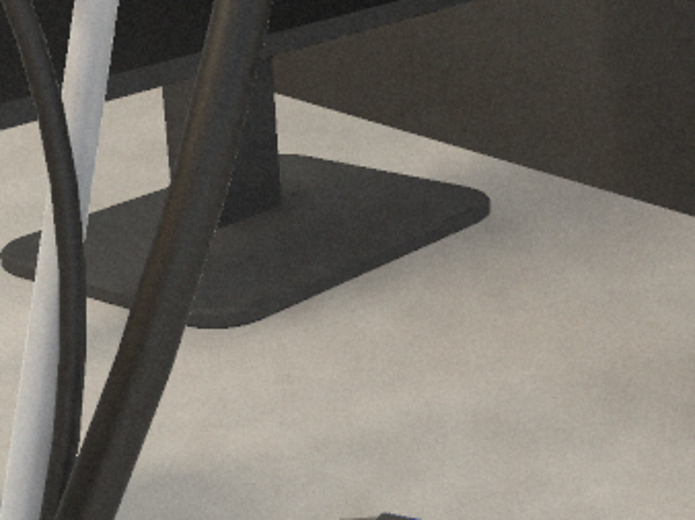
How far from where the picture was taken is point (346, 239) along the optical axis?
0.80 meters

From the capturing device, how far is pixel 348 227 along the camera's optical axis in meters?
0.82

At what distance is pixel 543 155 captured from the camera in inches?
44.17

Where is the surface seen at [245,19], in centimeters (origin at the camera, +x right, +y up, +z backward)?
(-2.0, 4.9, -32.7)

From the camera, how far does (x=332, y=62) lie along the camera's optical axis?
4.286 feet

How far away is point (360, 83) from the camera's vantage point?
1.28 m

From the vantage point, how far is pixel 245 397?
2.138ft

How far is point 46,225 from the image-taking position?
350mm

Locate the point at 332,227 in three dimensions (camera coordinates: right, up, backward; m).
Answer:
(-0.008, 0.017, -0.823)

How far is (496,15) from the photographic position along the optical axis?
1129 mm

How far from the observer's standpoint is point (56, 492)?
34.6cm
